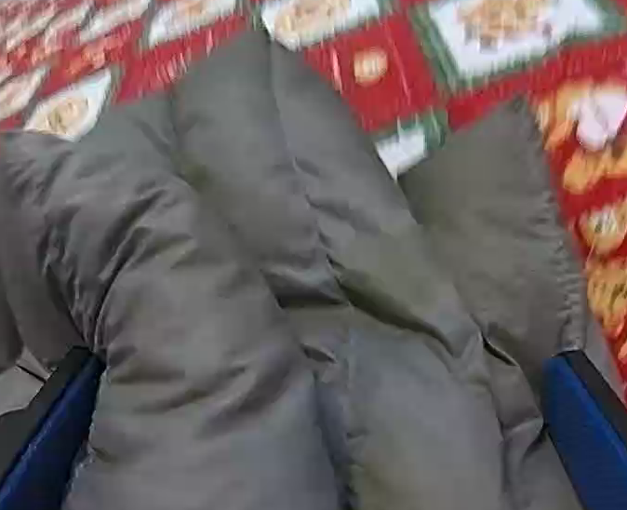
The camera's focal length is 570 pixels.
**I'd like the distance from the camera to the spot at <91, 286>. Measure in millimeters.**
112 mm

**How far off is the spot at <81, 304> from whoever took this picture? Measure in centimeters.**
11.4 cm

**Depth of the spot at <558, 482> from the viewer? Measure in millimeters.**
99 mm

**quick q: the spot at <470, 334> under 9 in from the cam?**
yes

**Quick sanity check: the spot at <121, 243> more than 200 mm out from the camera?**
no

